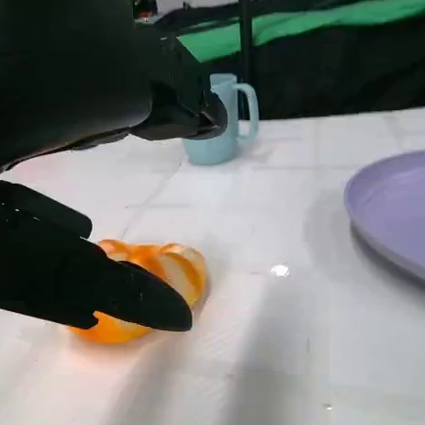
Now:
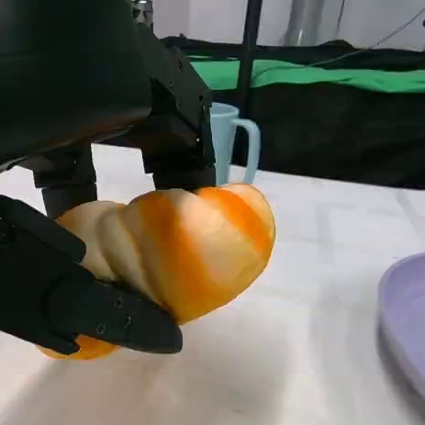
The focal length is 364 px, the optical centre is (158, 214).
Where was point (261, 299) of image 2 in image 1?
[267, 214]
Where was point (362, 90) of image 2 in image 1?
[355, 27]
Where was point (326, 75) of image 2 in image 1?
[322, 18]
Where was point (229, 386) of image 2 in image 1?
[246, 266]
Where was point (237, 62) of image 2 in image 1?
[237, 25]
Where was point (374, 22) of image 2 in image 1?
out of view
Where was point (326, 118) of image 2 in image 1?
[325, 61]
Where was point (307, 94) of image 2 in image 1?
[305, 41]
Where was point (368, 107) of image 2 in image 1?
[363, 42]
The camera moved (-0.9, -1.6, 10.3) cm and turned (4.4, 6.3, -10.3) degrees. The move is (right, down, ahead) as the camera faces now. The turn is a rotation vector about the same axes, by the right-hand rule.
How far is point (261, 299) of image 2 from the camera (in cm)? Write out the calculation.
Match in image 1: (267, 214)
Lens distortion: small
Without the rotation = (267, 214) rotated by (-4.4, -6.3, 10.3) degrees = (221, 257)
Shift in y = 257 − 299 = -42 px
Pixels from centre = 257 − 214 = 43 px
Depth = (focal length × move down − pixels from centre × move ahead) ÷ shift = (364 × (-1.6) − 43 × 10.3) ÷ (-42) = (-582.4 − 442.9) ÷ (-42) = -1025.3 ÷ (-42) = 24.4 cm
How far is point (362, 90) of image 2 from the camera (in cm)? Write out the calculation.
Match in image 1: (355, 27)
Lens distortion: small
Without the rotation = (355, 27) rotated by (-4.4, -6.3, 10.3) degrees = (326, 101)
Shift in x = 326 − 362 = -36 px
Pixels from centre = 326 − 158 = 168 px
Depth = (focal length × move right − pixels from centre × move ahead) ÷ shift = (364 × (-0.9) − 168 × 10.3) ÷ (-36) = (-327.6 − 1730.4) ÷ (-36) = -2058 ÷ (-36) = 57.2 cm
